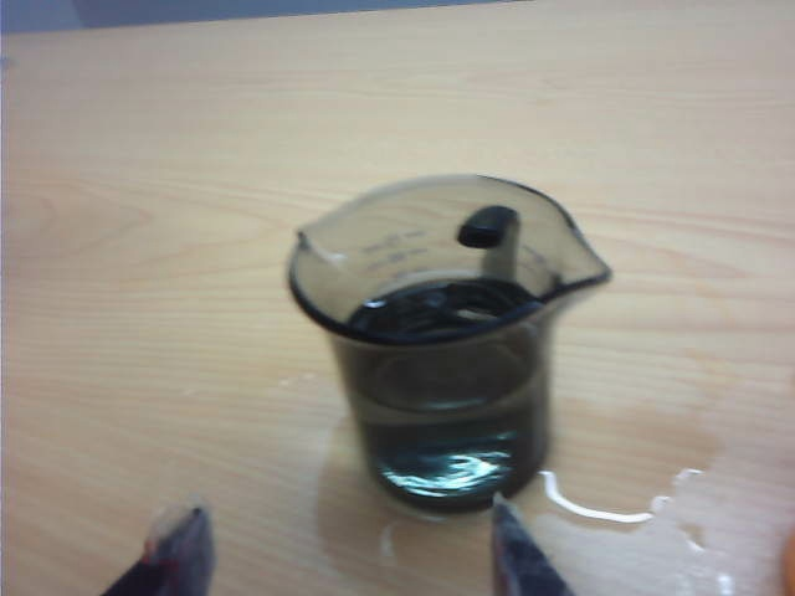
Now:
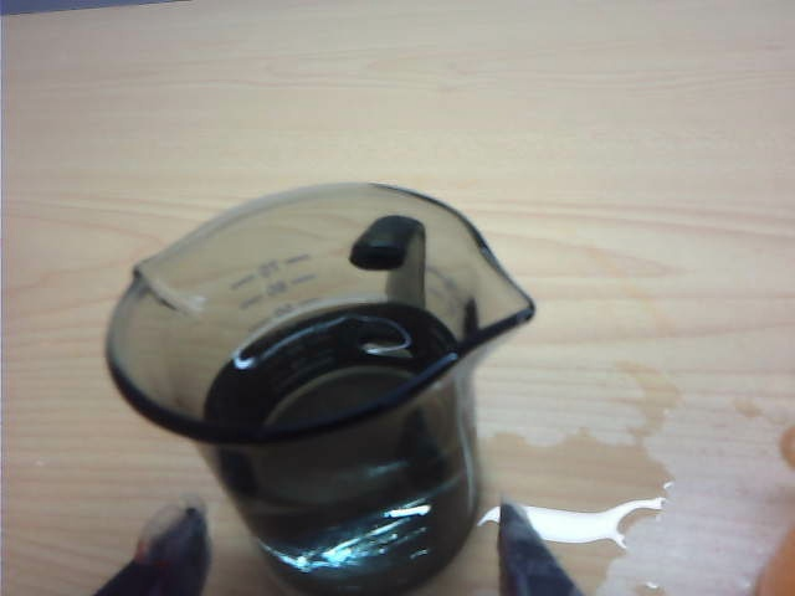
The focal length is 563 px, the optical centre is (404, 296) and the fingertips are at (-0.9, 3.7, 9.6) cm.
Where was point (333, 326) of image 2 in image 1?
[437, 291]
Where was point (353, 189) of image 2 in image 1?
[463, 179]
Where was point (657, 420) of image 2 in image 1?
[715, 398]
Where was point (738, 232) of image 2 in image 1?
out of view
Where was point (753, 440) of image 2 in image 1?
out of view
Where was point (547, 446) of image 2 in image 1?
[611, 411]
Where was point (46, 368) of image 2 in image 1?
[191, 319]
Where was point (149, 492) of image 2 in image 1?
[274, 418]
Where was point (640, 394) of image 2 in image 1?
[701, 376]
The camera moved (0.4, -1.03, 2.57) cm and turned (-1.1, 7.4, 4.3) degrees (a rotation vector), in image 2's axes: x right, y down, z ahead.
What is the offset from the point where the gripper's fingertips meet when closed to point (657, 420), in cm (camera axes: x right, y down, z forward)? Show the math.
Same point in image 1: (715, 398)
Lens distortion: small
With the camera's turn undone = (715, 398) rotated by (1.1, -7.4, -4.3) degrees = (631, 362)
Shift in y = 362 - 420 = -58 px
Pixels from centre = 362 - 296 = 66 px
Depth = (focal length * move down - pixels from centre * move ahead) / shift = (563 * (-1.03) - 66 * 2.57) / (-58) = (-579.89 - 169.62) / (-58) = -749.51 / (-58) = 12.9 cm
Right of the camera = (x - centre x) * depth / focal length = (657 - 404) * 12.9 / 563 = 5.8 cm
Down from the camera = (y - centre y) * depth / focal length = (420 - 296) * 12.9 / 563 = 2.8 cm
Offset = (right, down, depth) - fingertips = (5.8, 2.8, 12.9) - (-0.9, 3.7, 9.6) = (6.7, -0.9, 3.3) cm
Between the fingers? no
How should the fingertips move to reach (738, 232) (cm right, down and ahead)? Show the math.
Same point in image 1: out of view, so can't triangulate
Depth ~ 18.0 cm
Right of the camera = (x - centre x) * depth / focal length = (738 - 404) * 18.0 / 563 = 10.7 cm
Down from the camera = (y - centre y) * depth / focal length = (232 - 296) * 18.0 / 563 = -2.0 cm
Offset = (right, down, depth) - fingertips = (10.7, -2.0, 18.0) - (-0.9, 3.7, 9.6) = (11.6, -5.7, 8.4) cm
Between the fingers? no
